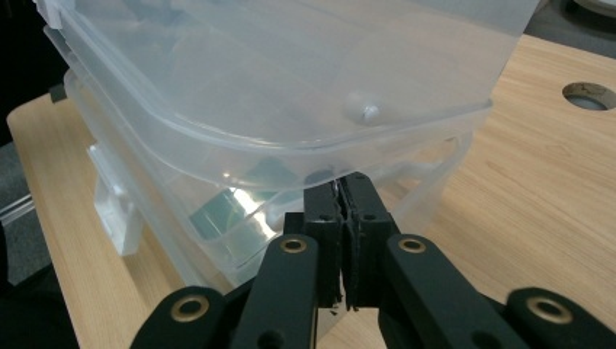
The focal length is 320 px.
How much is the distance from the surface at (x=436, y=231) to the surface at (x=320, y=210) in meters? 0.210m.
Between the surface at (x=586, y=54) and the surface at (x=44, y=242), what's the distance in meters? 1.442m.
Depth check: which is nearer the camera, the surface at (x=436, y=231) or the surface at (x=580, y=86)? The surface at (x=436, y=231).
hey which is further back, the surface at (x=320, y=210) or the surface at (x=586, y=54) The surface at (x=586, y=54).
Which is the more faraway one, the surface at (x=44, y=242) or the surface at (x=57, y=191)? The surface at (x=44, y=242).
What is the distance between the camera and the surface at (x=545, y=71) in meters? 0.374m.
distance from the surface at (x=545, y=71) to the surface at (x=580, y=86) in meters? 0.039m.
